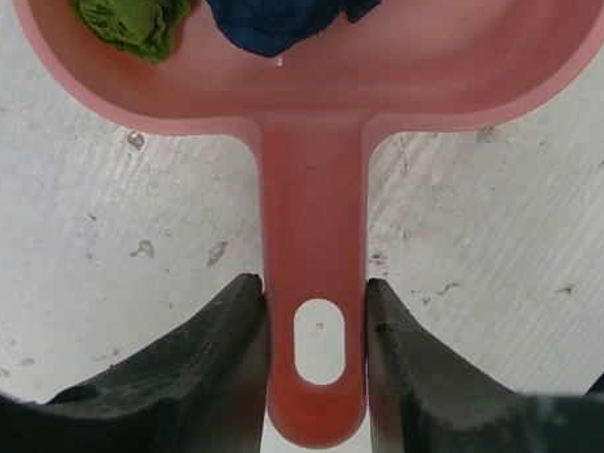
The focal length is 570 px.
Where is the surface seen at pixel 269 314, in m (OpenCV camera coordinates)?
(-0.008, 0.022, 0.141)

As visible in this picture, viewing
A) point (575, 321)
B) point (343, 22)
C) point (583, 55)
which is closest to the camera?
point (583, 55)

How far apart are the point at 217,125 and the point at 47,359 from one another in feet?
0.41

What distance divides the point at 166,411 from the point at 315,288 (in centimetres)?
8.0

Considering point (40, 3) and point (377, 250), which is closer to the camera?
point (40, 3)

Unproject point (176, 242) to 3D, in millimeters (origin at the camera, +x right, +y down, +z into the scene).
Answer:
(-41, 5, 191)

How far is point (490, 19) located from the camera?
0.15 m

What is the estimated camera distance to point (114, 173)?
0.593 feet

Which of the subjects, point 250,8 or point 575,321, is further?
point 575,321

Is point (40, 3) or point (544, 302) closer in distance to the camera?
point (40, 3)

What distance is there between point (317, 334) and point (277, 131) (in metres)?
0.09

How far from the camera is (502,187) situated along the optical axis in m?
0.18

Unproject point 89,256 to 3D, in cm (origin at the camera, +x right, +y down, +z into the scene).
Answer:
(-7.0, 1.0, 19.3)

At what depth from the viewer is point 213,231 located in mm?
189

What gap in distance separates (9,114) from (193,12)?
6.6 centimetres

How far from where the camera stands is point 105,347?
0.21 m

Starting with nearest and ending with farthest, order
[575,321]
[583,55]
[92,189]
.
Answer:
1. [583,55]
2. [92,189]
3. [575,321]

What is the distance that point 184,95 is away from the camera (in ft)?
0.50

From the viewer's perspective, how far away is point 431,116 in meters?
0.13

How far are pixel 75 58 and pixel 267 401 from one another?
94 mm

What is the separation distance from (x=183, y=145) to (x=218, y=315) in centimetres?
8.1

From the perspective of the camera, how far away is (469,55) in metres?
0.15

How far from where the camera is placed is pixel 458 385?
0.253 feet
